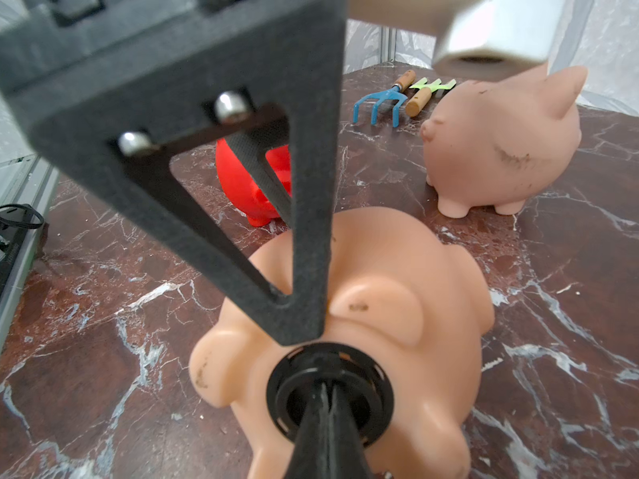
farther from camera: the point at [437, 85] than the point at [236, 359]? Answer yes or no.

Yes

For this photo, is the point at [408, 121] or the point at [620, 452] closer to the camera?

The closer one is the point at [620, 452].

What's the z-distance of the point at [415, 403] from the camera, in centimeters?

Around 8.8 cm.

